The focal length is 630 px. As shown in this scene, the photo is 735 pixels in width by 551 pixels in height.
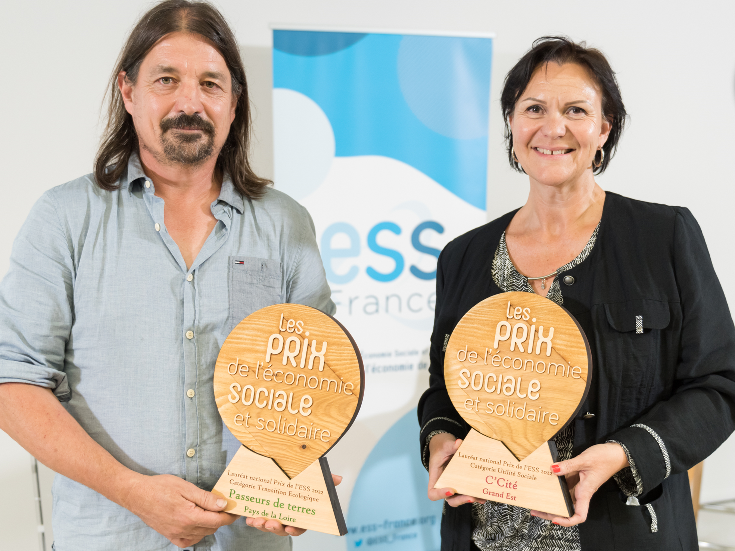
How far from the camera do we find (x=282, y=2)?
114 inches

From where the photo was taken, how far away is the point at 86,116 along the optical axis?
275 cm

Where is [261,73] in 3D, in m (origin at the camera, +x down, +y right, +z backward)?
(-0.92, -0.48, -2.88)

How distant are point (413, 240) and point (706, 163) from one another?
1923 mm

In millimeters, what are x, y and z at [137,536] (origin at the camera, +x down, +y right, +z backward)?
(555, -486, -1364)

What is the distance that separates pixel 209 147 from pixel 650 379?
3.52 ft

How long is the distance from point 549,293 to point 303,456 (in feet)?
2.05

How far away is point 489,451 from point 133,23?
2.35 meters

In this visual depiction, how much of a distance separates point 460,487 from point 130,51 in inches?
46.4

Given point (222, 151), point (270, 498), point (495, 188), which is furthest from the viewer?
point (495, 188)

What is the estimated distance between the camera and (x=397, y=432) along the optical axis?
285cm

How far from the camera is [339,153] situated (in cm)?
268

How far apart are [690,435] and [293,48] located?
6.89 feet

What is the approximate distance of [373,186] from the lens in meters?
2.72

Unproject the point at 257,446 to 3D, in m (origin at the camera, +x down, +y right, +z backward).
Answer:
(0.35, -0.22, -1.30)

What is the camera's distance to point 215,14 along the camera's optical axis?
1.43 m

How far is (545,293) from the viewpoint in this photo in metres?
1.36

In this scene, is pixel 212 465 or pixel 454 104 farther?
pixel 454 104

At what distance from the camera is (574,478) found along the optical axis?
1.21 m

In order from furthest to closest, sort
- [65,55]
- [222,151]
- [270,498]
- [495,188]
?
[495,188]
[65,55]
[222,151]
[270,498]

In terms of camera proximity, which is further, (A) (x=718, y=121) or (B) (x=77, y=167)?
(A) (x=718, y=121)

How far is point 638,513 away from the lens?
126 cm

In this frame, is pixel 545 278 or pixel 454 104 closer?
pixel 545 278
